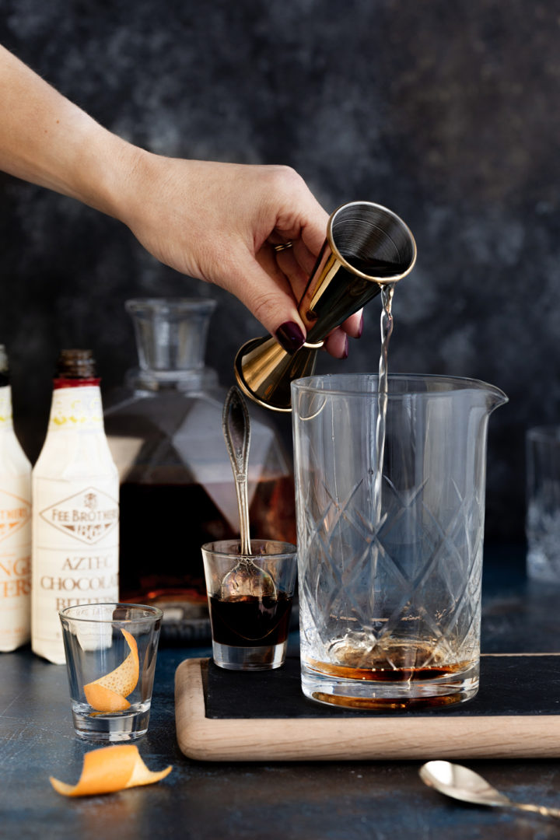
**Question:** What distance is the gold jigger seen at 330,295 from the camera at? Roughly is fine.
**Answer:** Roughly 70 cm from the viewpoint.

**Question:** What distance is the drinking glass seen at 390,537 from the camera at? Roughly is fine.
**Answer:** Roughly 66 cm from the viewpoint.

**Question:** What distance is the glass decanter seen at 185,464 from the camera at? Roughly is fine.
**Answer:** Roughly 82 cm from the viewpoint.

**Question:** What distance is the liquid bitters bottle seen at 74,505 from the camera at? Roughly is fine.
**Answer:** Roughly 77 cm from the viewpoint.

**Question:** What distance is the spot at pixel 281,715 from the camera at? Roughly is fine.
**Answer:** Roughly 64 cm from the viewpoint.

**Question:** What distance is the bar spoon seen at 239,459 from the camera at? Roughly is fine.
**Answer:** Roughly 75 cm from the viewpoint.

